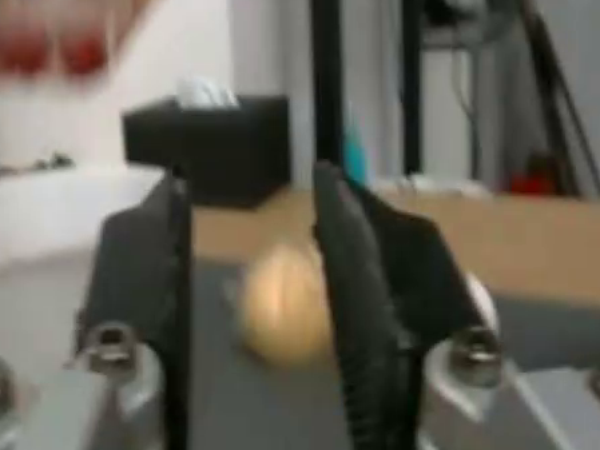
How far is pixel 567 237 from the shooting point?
668mm

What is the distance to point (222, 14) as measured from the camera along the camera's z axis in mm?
916

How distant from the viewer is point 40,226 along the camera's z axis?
58.6 cm

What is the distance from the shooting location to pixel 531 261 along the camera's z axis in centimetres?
62.2

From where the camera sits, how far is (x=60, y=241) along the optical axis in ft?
1.933

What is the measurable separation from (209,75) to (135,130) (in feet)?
0.467

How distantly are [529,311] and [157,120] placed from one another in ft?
1.654

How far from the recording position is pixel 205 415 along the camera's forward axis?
436 millimetres

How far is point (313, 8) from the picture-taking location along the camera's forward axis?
1012 millimetres

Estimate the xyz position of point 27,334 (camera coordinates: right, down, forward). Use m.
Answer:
(-0.180, 0.054, 0.409)

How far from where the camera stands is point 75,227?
0.590 meters

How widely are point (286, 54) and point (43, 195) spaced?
22.53 inches

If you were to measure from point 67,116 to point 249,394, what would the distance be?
29.25 inches

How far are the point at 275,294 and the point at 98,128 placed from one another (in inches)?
26.43

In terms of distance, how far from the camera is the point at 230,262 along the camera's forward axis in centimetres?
67.0

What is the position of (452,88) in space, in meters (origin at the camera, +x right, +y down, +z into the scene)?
(0.464, -0.320, 2.098)

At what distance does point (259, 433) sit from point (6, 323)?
174 mm

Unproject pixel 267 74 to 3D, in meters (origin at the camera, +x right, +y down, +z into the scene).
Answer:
(-0.054, -0.182, 1.037)
